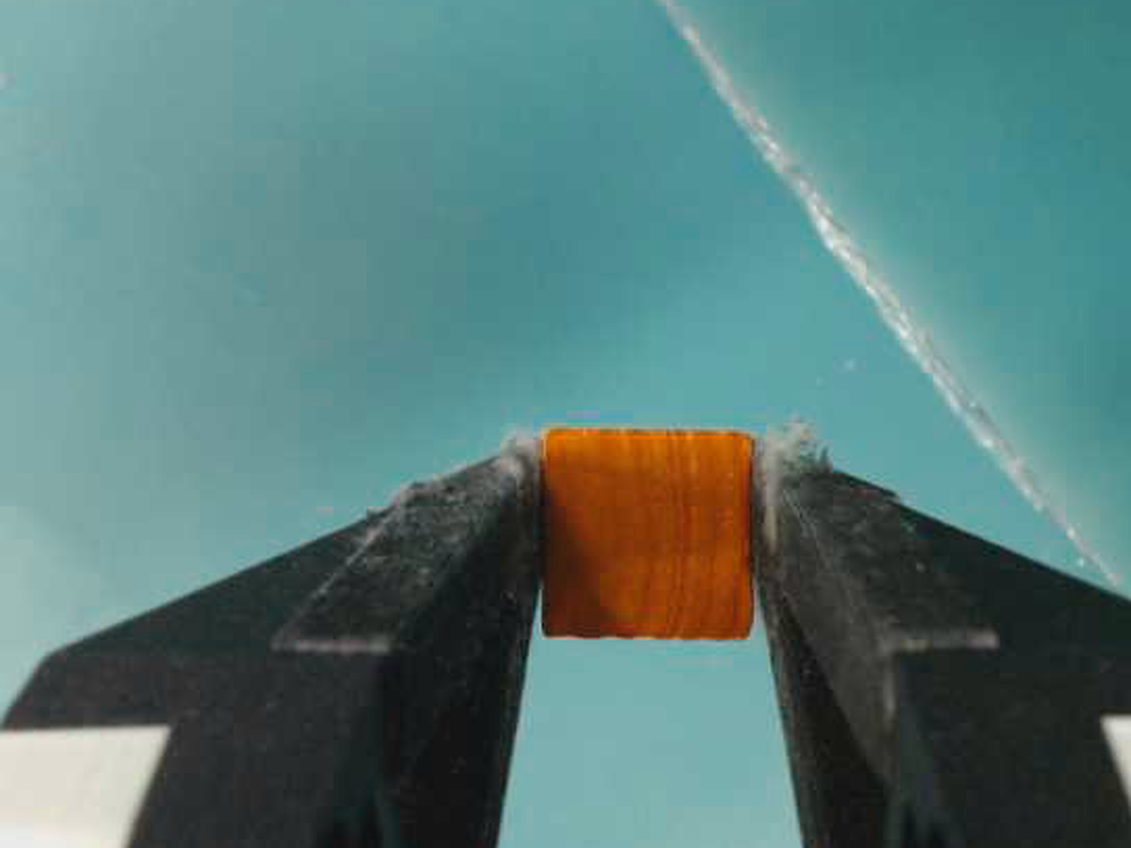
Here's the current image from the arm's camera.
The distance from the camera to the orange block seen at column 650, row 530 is 0.140 metres.
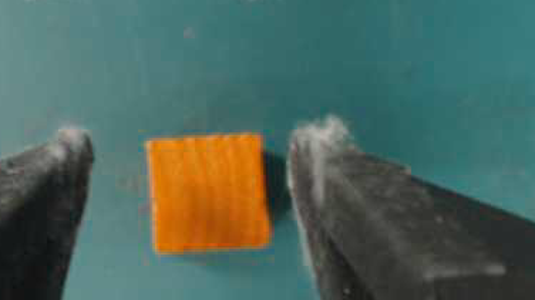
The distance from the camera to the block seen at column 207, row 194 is 0.192 metres.
